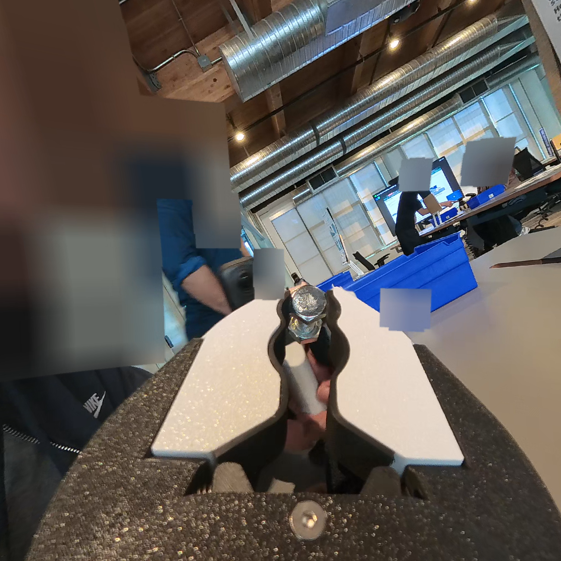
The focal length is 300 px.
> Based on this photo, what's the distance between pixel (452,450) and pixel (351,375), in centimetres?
~2.9 centimetres
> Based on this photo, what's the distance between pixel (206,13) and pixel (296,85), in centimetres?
~167.0 centimetres
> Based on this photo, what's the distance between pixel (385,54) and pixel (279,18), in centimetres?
~300.1 centimetres
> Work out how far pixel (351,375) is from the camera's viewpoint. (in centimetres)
~8.0 centimetres
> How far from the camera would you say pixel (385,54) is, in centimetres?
~470.0 centimetres
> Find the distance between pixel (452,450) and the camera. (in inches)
~2.3 inches
